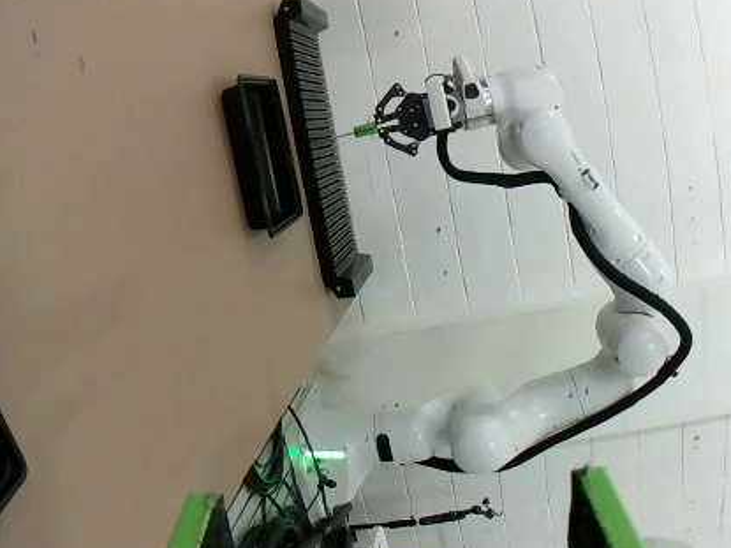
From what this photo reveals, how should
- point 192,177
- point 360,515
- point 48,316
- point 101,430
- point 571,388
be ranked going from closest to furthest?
point 48,316, point 101,430, point 192,177, point 571,388, point 360,515

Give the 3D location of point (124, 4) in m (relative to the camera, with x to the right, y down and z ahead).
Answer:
(-0.214, -0.234, 0.496)

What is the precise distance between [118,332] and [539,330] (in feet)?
6.057

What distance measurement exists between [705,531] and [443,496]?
112.8 centimetres

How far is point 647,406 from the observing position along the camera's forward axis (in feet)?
6.841

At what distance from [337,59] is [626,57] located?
952 mm

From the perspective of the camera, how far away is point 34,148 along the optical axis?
0.373 m

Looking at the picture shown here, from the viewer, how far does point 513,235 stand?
2104 millimetres

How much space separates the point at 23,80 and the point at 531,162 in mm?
828

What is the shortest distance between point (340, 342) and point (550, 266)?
0.785 meters

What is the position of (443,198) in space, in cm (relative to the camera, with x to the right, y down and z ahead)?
(25.7, -25.4, 210.2)

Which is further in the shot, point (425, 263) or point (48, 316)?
point (425, 263)

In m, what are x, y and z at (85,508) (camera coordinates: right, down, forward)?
(-0.185, 0.149, 0.368)

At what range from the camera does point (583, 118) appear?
1931mm

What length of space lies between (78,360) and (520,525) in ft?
7.645

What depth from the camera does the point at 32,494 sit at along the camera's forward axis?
0.324 metres

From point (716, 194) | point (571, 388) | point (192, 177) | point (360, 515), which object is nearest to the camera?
point (192, 177)

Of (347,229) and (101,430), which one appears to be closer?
(101,430)

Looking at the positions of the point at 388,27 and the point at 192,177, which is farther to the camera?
the point at 388,27

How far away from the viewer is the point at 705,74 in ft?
5.925

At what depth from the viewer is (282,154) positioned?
0.817 m

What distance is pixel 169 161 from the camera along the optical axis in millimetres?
561

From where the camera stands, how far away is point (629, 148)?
191.7cm
